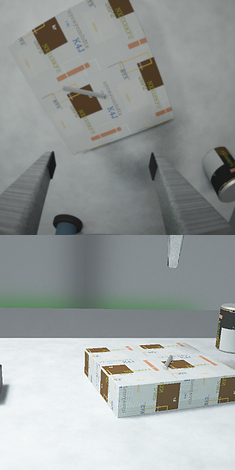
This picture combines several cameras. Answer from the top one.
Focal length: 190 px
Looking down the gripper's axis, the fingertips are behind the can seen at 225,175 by 11.4 cm.
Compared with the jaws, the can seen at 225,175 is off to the right.
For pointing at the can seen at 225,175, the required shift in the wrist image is down.
